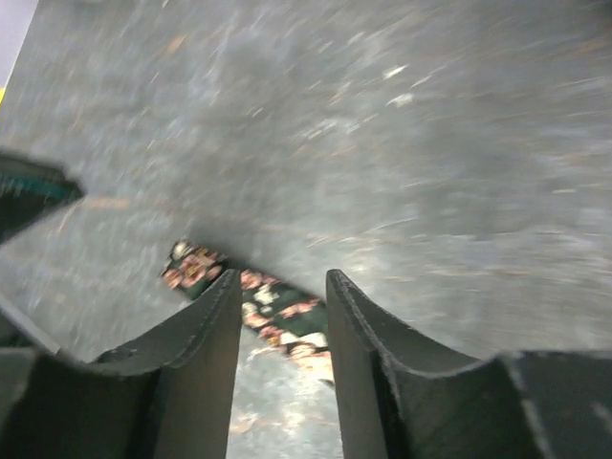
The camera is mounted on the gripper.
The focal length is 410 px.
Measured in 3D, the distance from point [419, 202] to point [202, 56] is 0.247 meters.
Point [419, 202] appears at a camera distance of 0.287 meters.
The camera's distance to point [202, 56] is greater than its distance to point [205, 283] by 0.067 meters.
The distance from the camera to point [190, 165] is 0.373 meters.
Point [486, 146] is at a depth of 0.274 meters.
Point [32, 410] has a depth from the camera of 0.033 meters.
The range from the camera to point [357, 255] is 0.299 meters.
